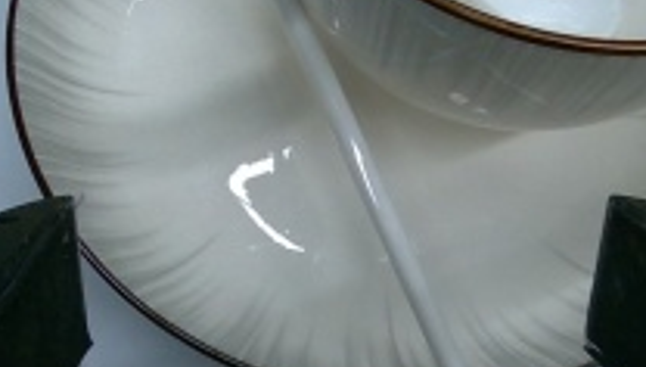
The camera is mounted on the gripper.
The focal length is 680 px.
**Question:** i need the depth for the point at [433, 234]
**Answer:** 17.1 cm.

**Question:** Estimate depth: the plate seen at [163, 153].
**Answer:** 17.3 cm.

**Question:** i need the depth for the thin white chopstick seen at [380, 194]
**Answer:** 16.9 cm.

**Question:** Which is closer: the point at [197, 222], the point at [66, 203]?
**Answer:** The point at [66, 203].

